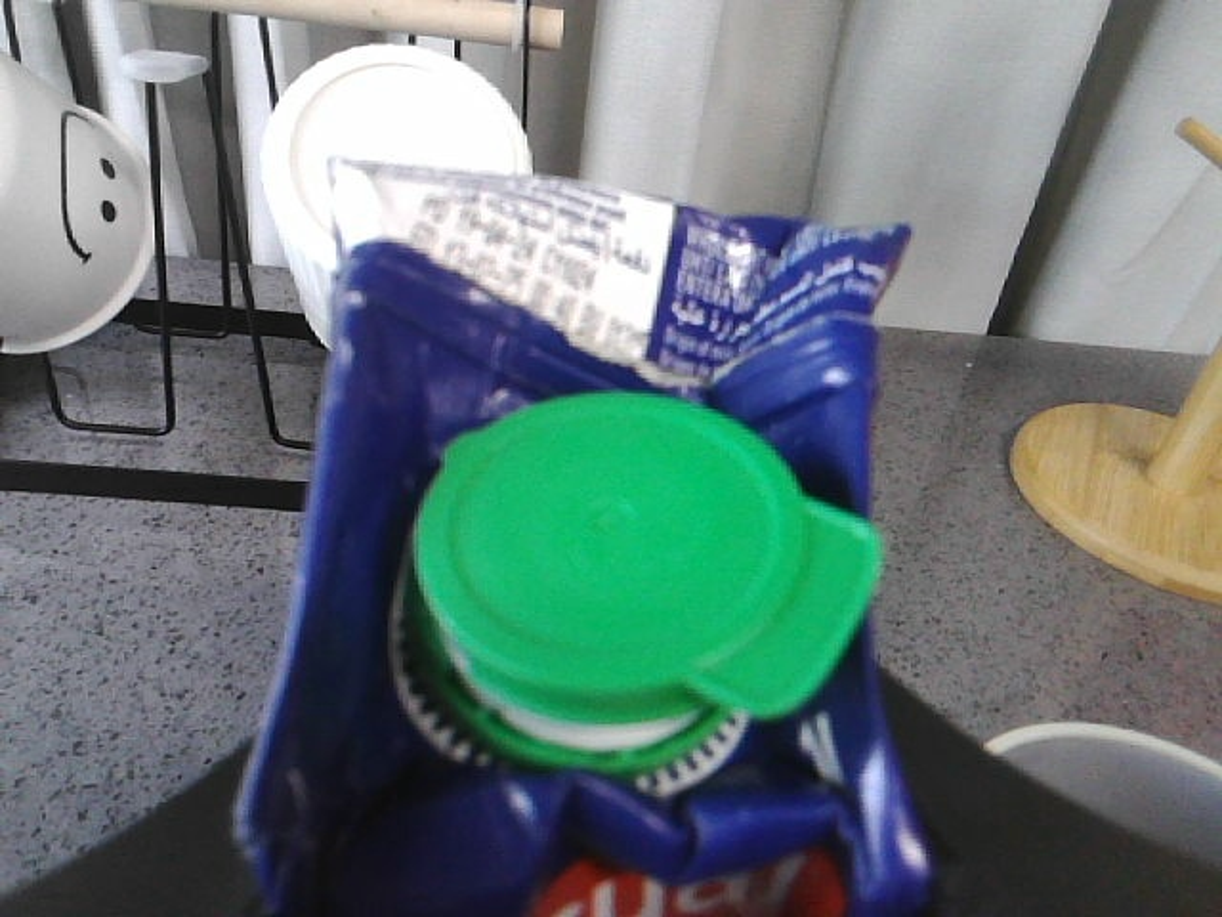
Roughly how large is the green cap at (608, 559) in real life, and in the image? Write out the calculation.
Actual span ≈ 3.5 cm
Endpoints: (415, 559), (879, 559)
Span in the image = 879 - 415 = 464 px
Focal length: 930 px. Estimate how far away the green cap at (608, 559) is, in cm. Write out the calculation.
Depth = focal length · actual span / span in the image = 930 · 3.5 / 464 = 7.0 cm
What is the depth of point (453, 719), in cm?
7.4
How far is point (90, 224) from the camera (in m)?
0.28
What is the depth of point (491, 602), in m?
0.07
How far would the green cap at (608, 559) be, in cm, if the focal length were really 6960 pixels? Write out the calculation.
Depth = focal length · actual span / span in the image = 6960 · 3.5 / 464 = 52.5 cm
